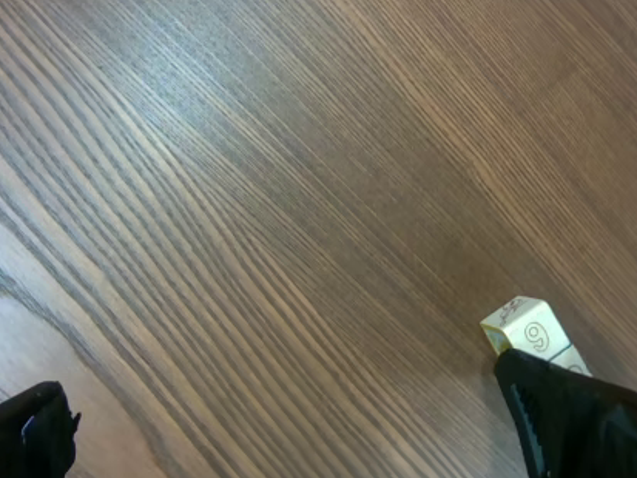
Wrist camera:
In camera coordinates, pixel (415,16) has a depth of 29.5cm.
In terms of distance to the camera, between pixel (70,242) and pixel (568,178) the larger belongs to pixel (568,178).
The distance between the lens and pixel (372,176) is 29.1cm.
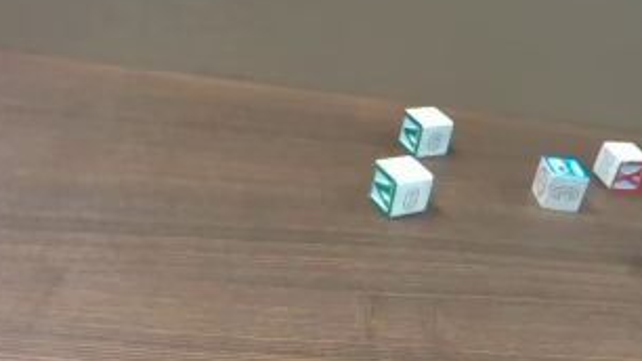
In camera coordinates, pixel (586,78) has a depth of 62.4cm.
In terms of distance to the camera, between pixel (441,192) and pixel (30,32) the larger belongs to pixel (30,32).
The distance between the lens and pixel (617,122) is 65.0cm.
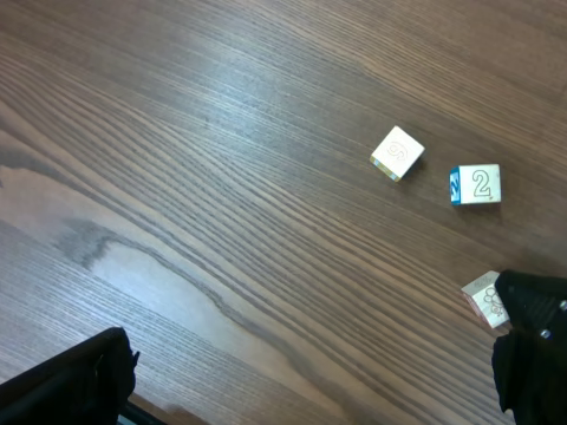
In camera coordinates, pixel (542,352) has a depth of 7.6cm.
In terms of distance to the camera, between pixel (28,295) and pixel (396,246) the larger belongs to pixel (28,295).
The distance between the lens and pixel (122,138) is 36.1cm.
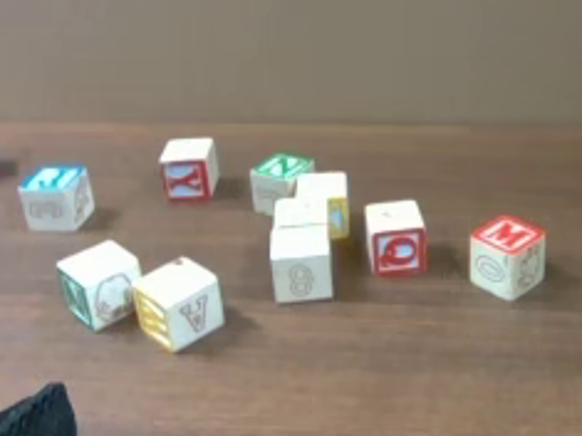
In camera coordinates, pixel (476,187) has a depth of 52.6cm.
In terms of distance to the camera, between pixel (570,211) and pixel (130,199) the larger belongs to pixel (130,199).
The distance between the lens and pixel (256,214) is 52.4cm.
